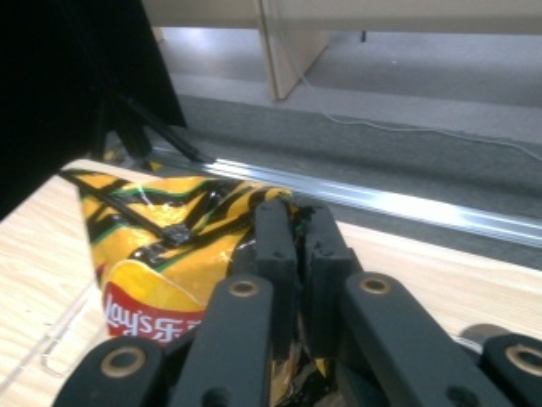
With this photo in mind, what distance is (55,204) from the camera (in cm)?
46.2

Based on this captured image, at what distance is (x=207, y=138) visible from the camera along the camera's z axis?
5.517ft

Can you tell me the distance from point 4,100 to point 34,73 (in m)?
0.130

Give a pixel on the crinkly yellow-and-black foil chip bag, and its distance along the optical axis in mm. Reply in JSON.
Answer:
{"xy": [170, 255], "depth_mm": 123}

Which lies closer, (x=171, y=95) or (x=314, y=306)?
(x=314, y=306)

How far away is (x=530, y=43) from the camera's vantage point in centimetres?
173.0

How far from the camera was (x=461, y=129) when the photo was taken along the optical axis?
141.1 centimetres

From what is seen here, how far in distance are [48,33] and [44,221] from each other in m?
0.981

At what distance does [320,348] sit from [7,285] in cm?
42.6

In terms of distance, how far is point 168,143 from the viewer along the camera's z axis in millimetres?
1573

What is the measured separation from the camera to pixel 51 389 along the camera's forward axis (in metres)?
0.300

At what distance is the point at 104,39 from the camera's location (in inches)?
47.67

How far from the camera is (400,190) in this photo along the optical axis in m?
1.300

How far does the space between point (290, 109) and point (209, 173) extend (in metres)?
0.495

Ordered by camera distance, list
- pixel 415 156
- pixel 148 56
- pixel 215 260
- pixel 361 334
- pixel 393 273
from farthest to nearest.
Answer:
pixel 415 156 > pixel 148 56 > pixel 393 273 > pixel 215 260 > pixel 361 334

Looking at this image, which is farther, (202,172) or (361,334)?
(202,172)

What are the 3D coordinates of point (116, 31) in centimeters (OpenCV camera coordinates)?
(-50.7, -56.3, 118.1)

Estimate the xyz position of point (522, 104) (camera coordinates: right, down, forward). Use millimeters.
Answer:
(972, -383, 1457)
